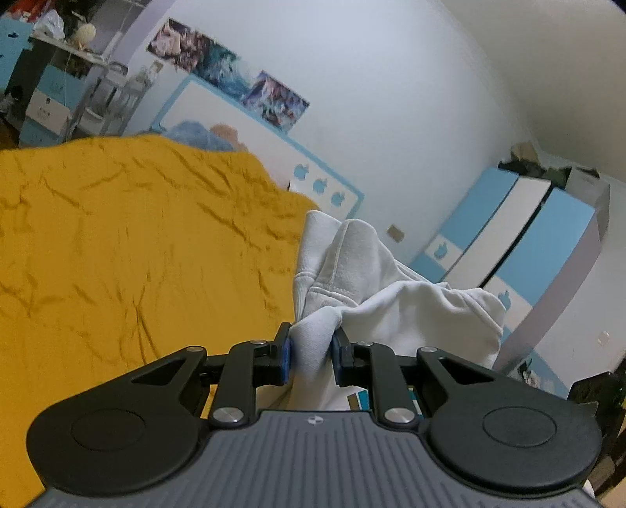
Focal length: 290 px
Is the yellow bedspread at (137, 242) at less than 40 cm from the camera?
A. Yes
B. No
B. No
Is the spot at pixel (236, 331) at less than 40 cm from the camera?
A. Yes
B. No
B. No
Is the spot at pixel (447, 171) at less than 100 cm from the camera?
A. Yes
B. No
B. No
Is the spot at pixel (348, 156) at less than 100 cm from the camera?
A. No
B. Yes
A. No
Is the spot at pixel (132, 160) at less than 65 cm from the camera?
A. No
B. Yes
A. No
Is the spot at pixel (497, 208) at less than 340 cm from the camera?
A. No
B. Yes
B. Yes
